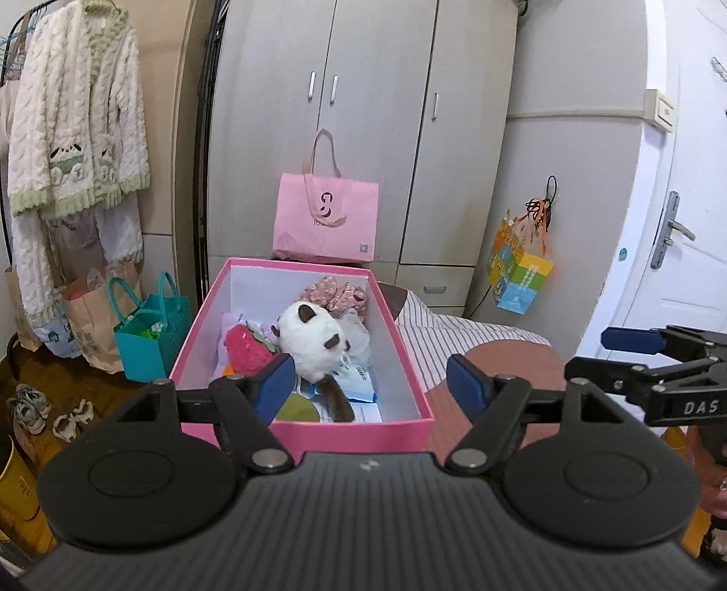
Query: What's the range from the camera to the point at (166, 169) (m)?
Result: 1.035
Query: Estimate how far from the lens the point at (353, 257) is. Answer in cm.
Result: 104.4
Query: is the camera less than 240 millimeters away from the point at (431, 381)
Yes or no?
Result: No
